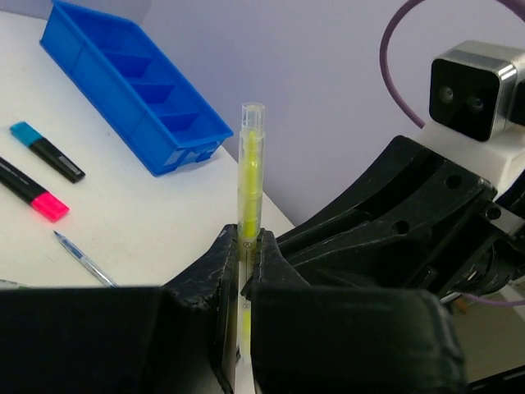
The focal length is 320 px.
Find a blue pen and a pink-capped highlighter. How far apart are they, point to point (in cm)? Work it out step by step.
Blue pen: pixel (83, 258), depth: about 38.3 cm
Pink-capped highlighter: pixel (43, 201), depth: about 38.2 cm
Gap in the image plane: about 8.4 cm
Depth gap = 38.3 - 38.2 = 0.1 cm
Straight-line distance = sqrt(gap in the image plane^2 + depth gap^2) = sqrt(8.4^2 + 0.1^2) = 8.4 cm
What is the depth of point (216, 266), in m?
0.096
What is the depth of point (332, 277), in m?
0.157
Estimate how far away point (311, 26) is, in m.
0.688
